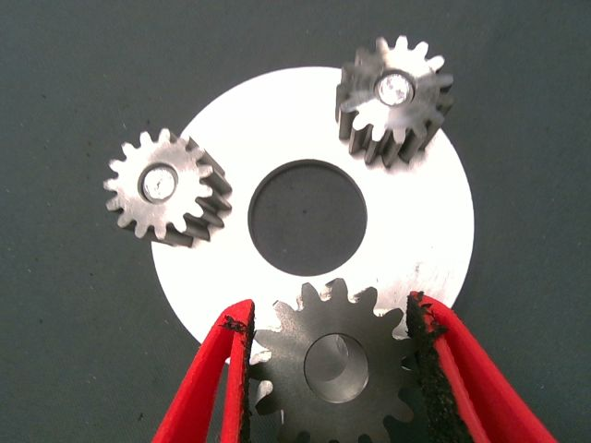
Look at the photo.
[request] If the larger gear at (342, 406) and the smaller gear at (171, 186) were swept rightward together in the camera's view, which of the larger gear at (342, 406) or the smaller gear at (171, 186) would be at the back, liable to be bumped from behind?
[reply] the smaller gear
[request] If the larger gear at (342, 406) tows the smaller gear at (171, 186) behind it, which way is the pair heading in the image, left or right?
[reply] right
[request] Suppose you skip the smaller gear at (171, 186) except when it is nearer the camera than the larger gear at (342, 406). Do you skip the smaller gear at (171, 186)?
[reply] yes
